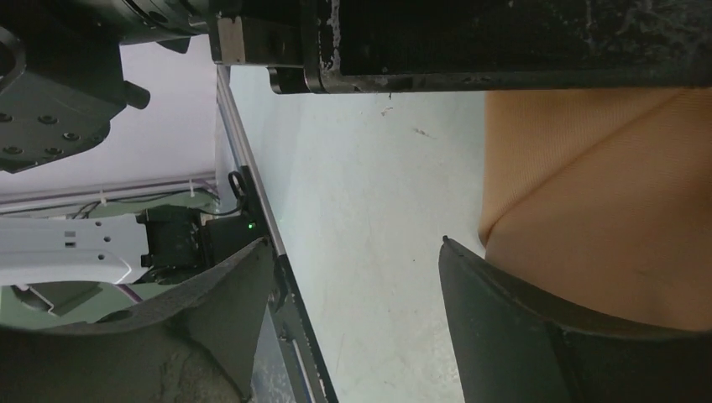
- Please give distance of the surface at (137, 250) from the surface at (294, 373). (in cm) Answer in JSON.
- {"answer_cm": 22.9}
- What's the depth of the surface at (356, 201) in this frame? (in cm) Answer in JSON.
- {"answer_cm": 24.2}
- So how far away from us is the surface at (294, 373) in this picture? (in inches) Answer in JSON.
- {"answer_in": 17.4}
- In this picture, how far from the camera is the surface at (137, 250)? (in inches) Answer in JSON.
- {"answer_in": 14.6}
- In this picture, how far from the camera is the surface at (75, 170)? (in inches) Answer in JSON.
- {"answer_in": 25.6}
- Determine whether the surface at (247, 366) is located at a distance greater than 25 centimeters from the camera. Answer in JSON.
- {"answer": false}
